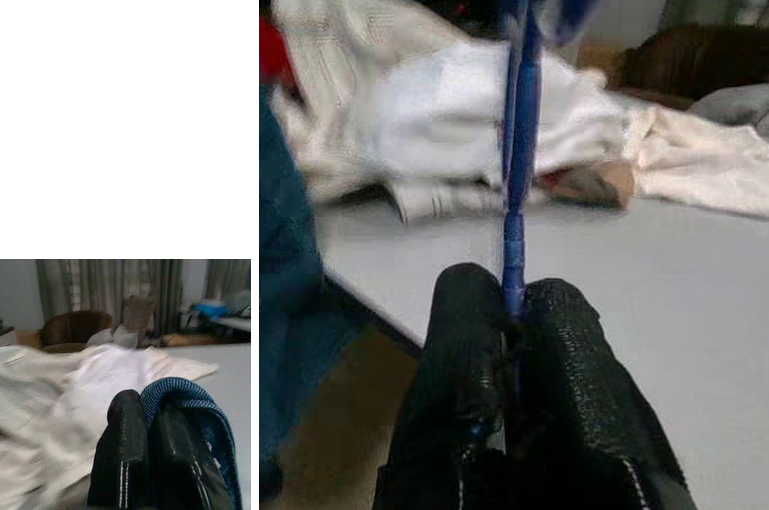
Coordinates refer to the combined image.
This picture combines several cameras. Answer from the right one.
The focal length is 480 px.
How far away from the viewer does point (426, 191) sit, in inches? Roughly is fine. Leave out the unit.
15
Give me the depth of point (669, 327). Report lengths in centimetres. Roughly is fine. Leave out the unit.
33
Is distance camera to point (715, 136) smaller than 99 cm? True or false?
True
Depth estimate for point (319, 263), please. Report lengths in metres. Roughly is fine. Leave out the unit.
0.32
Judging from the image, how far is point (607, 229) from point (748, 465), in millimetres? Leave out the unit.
224
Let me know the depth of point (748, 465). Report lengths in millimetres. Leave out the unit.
247
